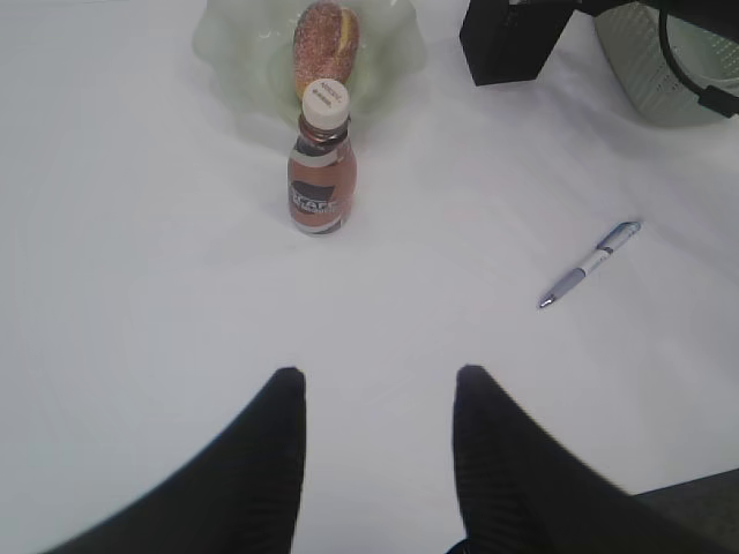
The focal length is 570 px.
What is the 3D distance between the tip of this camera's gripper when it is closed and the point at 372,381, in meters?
0.36

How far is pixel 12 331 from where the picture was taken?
463 mm

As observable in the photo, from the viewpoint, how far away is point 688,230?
0.57 m

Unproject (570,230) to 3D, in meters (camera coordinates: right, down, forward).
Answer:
(0.196, -0.027, 0.556)

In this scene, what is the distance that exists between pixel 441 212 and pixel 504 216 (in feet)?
0.20

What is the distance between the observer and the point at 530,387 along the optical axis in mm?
491

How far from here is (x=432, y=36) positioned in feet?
2.07

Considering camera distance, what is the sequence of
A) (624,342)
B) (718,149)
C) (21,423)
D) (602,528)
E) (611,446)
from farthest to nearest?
(718,149) > (624,342) > (611,446) > (21,423) > (602,528)

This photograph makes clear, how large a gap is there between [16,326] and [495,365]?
399mm

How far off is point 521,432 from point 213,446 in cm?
4.8

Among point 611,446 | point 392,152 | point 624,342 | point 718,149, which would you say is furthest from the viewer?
point 718,149

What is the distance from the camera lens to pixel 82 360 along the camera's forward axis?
460 millimetres

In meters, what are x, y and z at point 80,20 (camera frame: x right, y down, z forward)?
(-0.297, -0.244, 0.587)

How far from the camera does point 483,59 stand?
583 mm

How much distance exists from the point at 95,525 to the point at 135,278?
0.19 m

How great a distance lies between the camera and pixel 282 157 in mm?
550

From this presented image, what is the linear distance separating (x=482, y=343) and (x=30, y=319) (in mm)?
378

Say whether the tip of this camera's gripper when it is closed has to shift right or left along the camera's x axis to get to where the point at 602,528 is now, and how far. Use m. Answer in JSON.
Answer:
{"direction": "right", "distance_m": 0.024}

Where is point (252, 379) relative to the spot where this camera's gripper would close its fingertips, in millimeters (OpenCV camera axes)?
(-99, 68, 348)

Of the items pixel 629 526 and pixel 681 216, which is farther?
pixel 681 216

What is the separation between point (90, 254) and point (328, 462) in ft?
0.88

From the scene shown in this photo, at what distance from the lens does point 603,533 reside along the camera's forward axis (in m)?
0.06

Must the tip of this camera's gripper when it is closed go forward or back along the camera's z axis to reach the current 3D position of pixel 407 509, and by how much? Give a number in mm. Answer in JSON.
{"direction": "forward", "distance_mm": 324}

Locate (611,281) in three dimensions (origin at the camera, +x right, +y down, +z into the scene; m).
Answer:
(0.228, 0.022, 0.539)

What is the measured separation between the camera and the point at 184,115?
21.94 inches

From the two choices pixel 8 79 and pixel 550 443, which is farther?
pixel 8 79

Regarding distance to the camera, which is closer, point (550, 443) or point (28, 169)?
point (550, 443)
